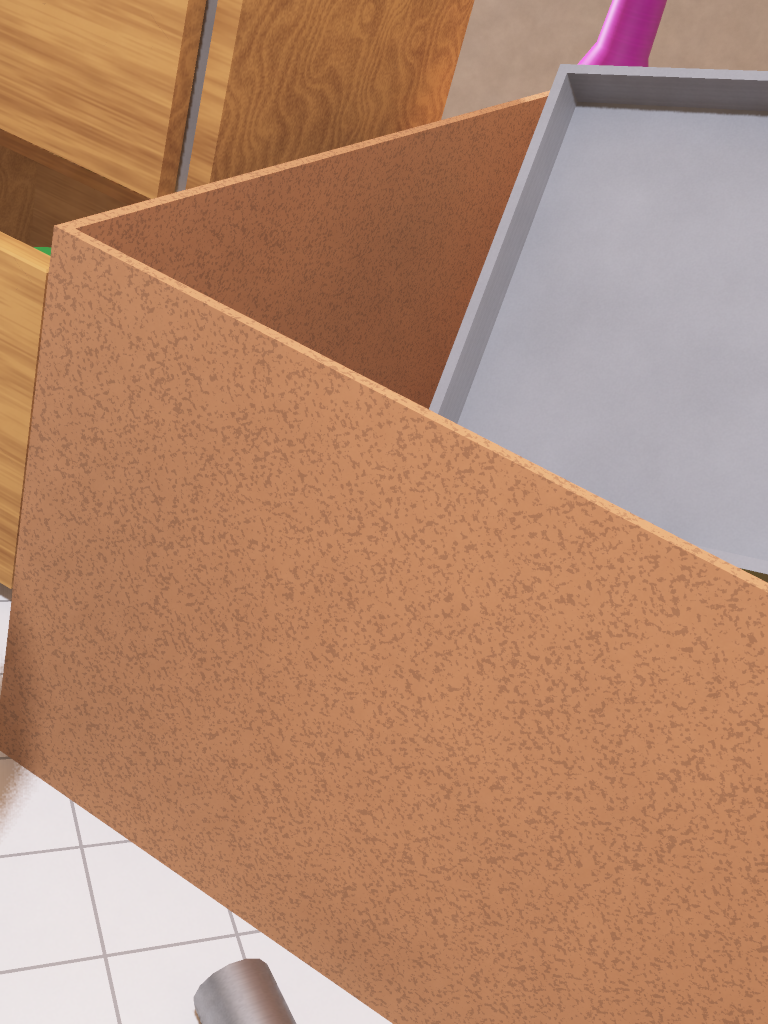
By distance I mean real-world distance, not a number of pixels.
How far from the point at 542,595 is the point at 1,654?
28.7 centimetres

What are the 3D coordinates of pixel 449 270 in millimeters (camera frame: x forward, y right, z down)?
(656, 35, -128)

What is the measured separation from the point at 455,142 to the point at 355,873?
0.345 meters

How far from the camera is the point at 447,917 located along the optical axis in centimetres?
39.5

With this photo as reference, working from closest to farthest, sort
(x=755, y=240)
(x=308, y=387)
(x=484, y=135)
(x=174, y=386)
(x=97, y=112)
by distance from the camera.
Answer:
(x=308, y=387), (x=174, y=386), (x=755, y=240), (x=97, y=112), (x=484, y=135)

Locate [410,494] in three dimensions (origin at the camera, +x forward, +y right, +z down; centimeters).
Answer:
(33.9, 0.7, -0.5)

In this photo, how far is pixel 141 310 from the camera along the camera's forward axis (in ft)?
1.187

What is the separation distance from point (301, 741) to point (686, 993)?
0.452 ft

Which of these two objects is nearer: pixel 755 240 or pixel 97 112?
pixel 755 240

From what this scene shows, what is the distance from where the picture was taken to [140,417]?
37.8 cm

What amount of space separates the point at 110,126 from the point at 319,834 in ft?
0.959

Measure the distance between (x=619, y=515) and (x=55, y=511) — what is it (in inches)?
7.83

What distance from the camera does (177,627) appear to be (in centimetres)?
40.6

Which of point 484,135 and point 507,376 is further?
point 484,135

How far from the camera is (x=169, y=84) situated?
1.572 feet

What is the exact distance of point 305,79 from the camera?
0.533m

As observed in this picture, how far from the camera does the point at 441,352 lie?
2.319 feet

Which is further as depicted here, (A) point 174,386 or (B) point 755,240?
(B) point 755,240

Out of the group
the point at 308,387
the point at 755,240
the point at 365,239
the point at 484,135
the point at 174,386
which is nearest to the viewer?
the point at 308,387

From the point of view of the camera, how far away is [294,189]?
471mm

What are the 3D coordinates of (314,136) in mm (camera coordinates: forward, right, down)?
(564, -32, -172)

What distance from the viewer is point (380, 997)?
1.398 feet

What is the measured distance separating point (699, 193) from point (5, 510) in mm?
307
